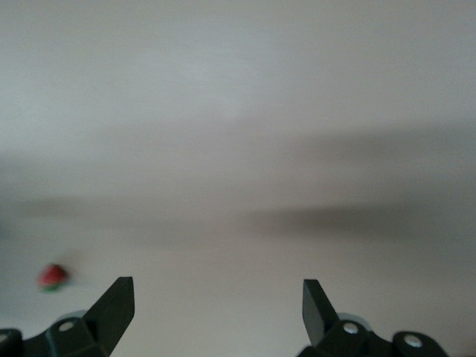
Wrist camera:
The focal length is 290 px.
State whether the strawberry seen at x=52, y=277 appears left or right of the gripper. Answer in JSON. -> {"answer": "left"}
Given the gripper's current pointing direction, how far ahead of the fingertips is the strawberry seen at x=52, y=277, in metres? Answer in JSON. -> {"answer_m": 0.235}
